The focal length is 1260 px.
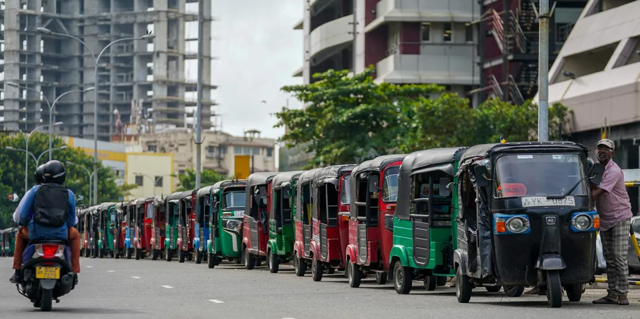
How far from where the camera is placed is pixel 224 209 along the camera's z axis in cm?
3490

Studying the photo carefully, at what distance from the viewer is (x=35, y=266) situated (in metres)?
14.3

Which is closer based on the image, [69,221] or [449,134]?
[69,221]

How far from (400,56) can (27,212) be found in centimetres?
5584

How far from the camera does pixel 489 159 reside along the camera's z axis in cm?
1537

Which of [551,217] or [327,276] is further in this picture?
[327,276]

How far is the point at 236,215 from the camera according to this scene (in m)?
34.4

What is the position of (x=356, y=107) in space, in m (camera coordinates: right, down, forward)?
(1.53, -2.16, 52.56)

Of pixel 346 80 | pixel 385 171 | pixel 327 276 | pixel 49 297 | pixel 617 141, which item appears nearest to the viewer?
pixel 49 297

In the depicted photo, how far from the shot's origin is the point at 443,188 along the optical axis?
17.4 metres

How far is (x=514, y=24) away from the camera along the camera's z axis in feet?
193

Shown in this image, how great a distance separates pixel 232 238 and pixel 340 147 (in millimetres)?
18211

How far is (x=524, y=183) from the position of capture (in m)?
15.2

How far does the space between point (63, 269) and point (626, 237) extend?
684 cm

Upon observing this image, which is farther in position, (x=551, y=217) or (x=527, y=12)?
(x=527, y=12)

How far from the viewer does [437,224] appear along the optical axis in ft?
58.8

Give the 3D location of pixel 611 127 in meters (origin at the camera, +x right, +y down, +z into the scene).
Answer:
(9.94, -1.11, 42.96)

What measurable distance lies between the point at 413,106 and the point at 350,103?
108 inches

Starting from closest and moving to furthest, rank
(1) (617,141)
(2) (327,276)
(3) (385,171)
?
(3) (385,171) → (2) (327,276) → (1) (617,141)

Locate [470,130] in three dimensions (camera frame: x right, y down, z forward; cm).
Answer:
(559, -108, 4679)

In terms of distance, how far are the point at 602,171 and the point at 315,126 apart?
39320 millimetres

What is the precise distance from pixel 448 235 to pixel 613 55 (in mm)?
27864

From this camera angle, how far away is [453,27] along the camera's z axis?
7120cm
